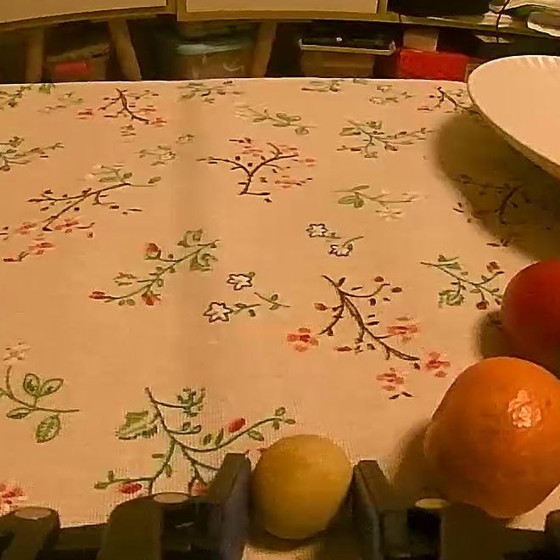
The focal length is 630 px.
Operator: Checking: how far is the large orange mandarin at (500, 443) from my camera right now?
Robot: 0.143 m
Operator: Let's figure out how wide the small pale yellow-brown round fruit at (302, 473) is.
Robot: 0.022 m
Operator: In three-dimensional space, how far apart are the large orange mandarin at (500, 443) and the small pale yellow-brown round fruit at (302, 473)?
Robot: 0.047 m
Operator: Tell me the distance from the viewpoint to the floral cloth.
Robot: 0.218 m
